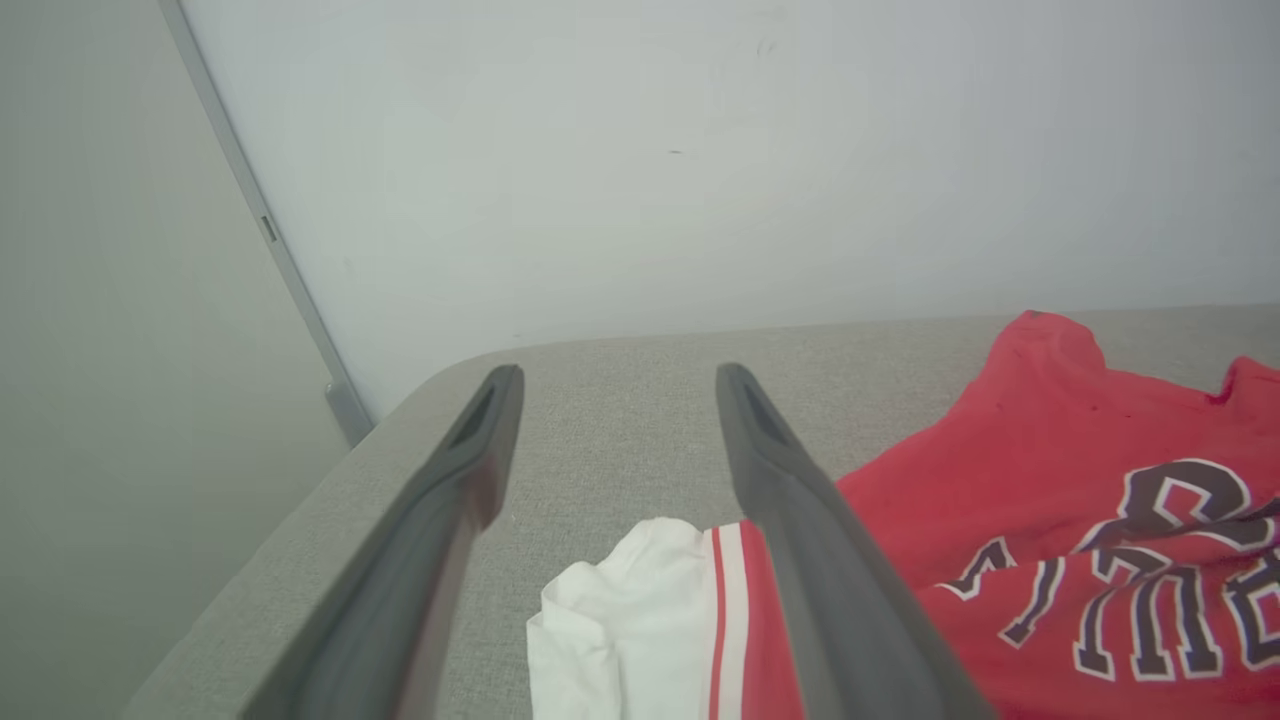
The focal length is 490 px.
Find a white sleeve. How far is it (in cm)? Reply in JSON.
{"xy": [620, 628], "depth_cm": 22.8}
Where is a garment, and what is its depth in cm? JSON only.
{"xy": [1068, 513], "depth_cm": 21.1}
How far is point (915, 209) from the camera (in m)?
0.559
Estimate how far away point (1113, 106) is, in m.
0.474
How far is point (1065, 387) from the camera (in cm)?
29.6
